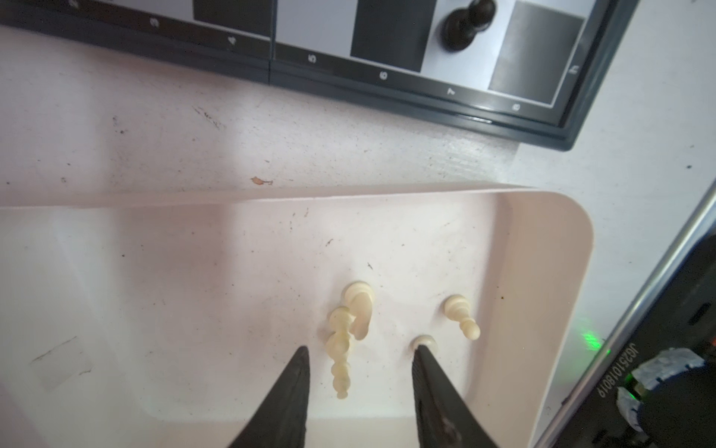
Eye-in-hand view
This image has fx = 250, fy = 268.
measured depth of pixel (338,244): 0.140 meters
range to pixel (237,166): 0.127 meters
camera-to-whitish tray near (194,290) distance: 0.150 meters
pixel (382,321) compared to pixel (278,164), nearer: Pixel (278,164)
closest between pixel (424,192) and pixel (178,197): Pixel (424,192)
line length the whitish tray near (194,290) to pixel (338,244): 0.091 meters
pixel (594,127) camera range: 0.122 meters
